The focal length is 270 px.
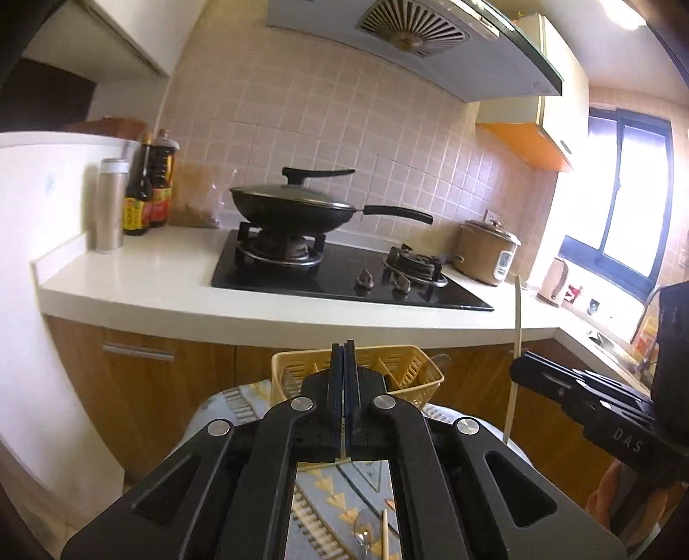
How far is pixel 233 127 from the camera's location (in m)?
0.706

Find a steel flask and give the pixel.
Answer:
[110, 206]

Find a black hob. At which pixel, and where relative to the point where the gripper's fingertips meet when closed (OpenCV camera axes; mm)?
(345,271), offset (2, -72, 524)

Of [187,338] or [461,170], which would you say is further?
[461,170]

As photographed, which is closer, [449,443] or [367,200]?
[449,443]

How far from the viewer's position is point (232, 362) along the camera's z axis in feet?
1.290

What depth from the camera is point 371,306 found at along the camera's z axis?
20.23 inches

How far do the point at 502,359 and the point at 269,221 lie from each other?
0.761m

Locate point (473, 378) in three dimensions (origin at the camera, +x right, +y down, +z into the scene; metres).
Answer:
(0.379, 0.272, 0.681)

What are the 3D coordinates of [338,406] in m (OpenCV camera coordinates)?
(-0.002, 0.038, 0.079)

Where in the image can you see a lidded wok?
[293, 206]

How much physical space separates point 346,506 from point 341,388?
269 mm

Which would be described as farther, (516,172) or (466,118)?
(516,172)

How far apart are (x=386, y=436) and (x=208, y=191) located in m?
0.882

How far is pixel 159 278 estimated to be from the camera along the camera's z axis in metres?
0.381

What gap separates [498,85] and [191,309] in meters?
1.163

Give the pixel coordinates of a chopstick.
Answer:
(384,534)

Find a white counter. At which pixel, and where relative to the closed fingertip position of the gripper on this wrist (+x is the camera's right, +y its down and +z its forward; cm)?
(172, 275), offset (-30.9, -5.4, 27.6)

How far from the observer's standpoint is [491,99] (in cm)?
76.9

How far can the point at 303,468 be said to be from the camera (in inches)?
10.67

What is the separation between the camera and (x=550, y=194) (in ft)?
3.472

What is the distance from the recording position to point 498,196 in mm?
1148

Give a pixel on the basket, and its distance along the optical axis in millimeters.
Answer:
(405, 371), 340 millimeters
